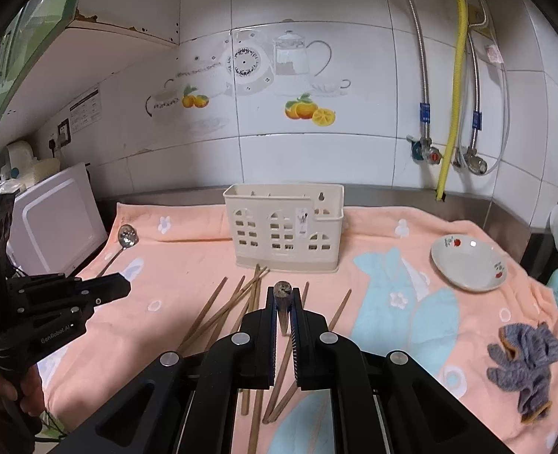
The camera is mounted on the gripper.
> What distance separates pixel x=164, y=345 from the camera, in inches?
~10.4 inches.
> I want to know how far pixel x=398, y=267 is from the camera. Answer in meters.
~0.391 meters.
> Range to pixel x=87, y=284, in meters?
~0.140 meters.
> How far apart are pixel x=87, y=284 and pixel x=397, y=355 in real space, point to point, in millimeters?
~219 millimeters.
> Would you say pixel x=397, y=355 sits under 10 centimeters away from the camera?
Yes.
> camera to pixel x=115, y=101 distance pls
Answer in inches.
~16.5 inches.
